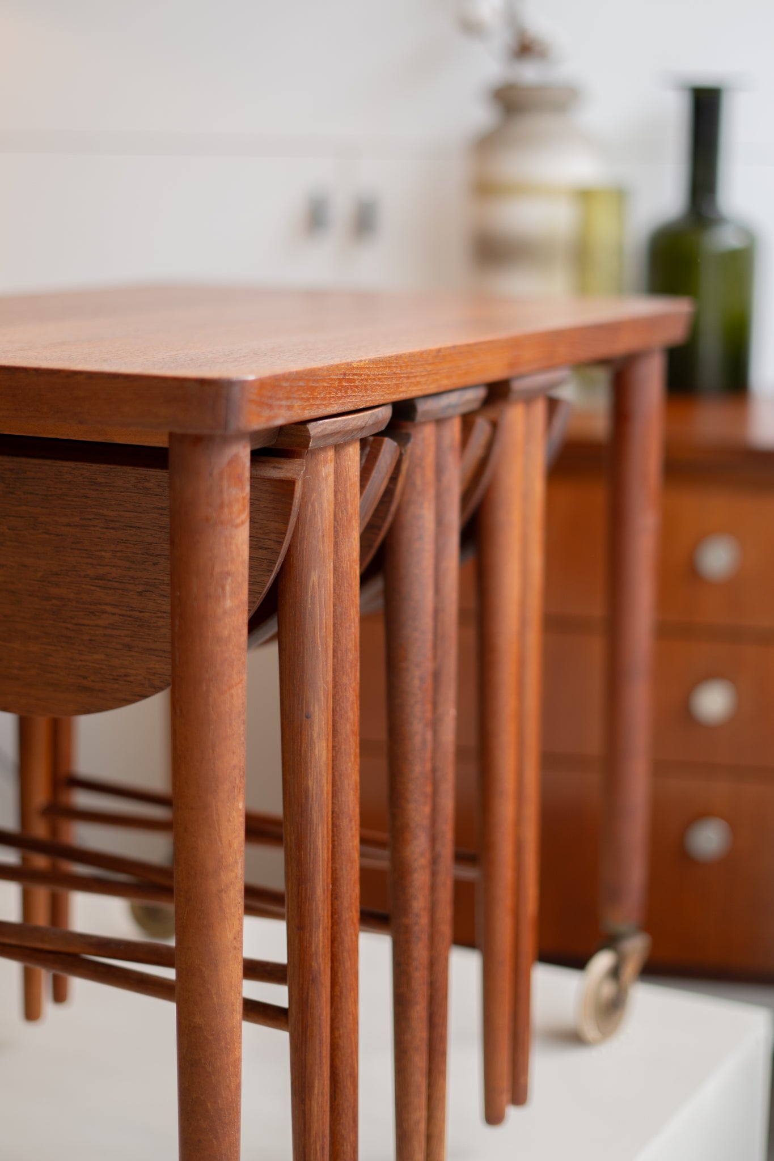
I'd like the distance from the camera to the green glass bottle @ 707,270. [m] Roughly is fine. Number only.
2.0
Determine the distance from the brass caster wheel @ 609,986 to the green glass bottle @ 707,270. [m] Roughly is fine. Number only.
0.8
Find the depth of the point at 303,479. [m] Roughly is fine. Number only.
1.0
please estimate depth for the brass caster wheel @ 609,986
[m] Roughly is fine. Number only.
1.5
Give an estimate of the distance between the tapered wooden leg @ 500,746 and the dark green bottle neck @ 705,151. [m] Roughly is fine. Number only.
0.9
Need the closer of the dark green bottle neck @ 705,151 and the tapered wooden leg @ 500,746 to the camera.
tapered wooden leg
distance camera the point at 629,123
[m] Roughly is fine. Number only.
2.1
